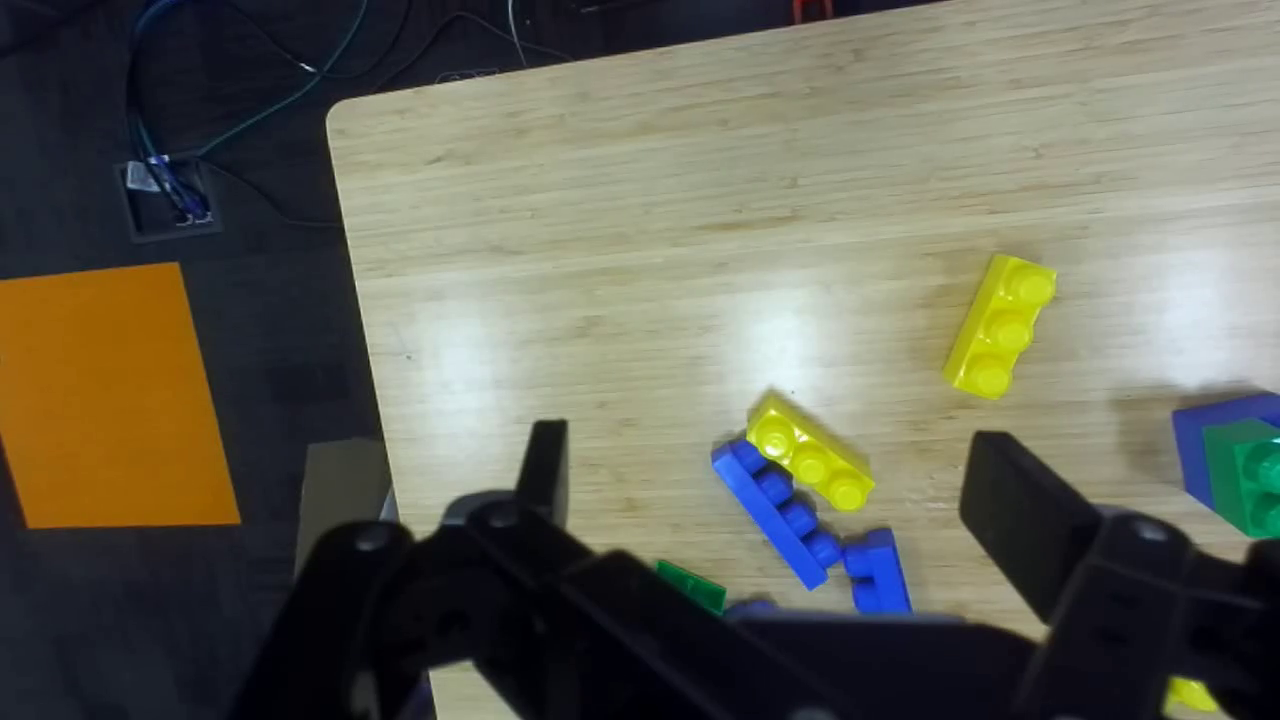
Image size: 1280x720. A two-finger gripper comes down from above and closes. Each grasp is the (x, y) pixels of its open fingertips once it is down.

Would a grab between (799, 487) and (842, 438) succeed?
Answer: Yes

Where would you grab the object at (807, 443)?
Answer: [[791, 479], [833, 429]]

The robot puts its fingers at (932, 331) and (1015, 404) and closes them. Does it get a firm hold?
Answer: Yes

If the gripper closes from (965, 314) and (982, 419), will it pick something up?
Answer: No

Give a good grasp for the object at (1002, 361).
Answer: [[948, 330], [1045, 323]]

